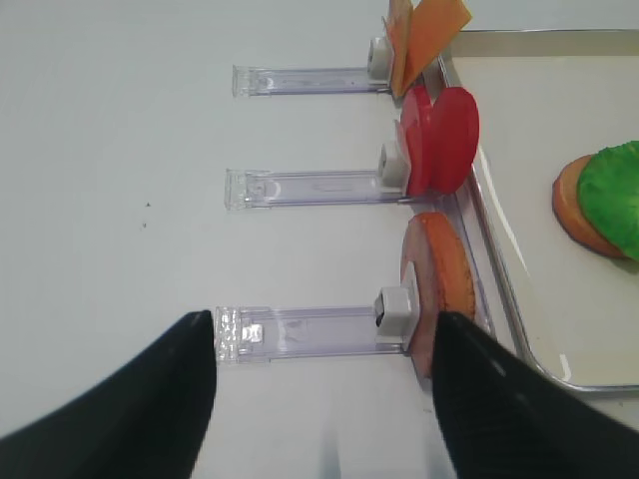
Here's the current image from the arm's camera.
Prompt: After rotating the image 180 degrees, would the cheese at (423, 36) be shown lower than the tomato slices at (438, 140)?
Response: yes

Prompt: Suppose someone pokes the tray at (519, 330) so it slides left in the picture; does it go toward the centre or away from the centre of the frame?
Response: toward the centre

Prompt: Discarding the one that sits higher in the picture, which of the tomato slices at (438, 140) or the cheese at (423, 36) is kept?
Response: the tomato slices

Prompt: Which side of the frame, left or right, holds the tomato slices at (438, 140)?
Response: right

